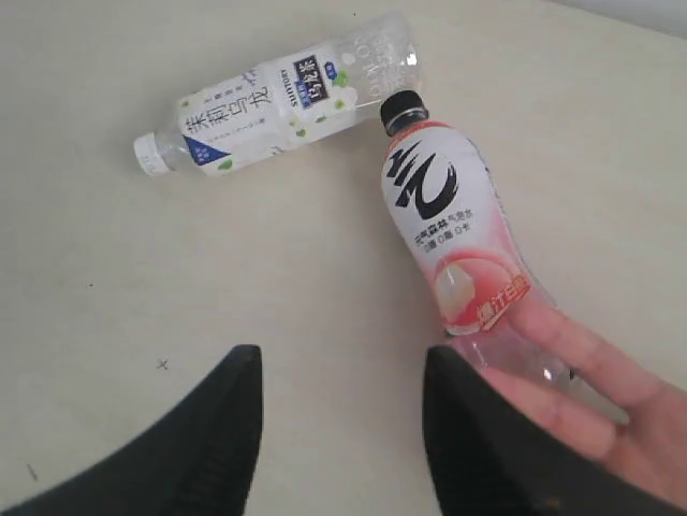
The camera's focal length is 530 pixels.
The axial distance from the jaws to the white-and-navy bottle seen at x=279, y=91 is 273 mm.
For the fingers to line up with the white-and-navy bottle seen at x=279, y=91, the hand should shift 41 mm to the left.
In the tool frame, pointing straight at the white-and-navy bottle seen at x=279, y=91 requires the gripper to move up.
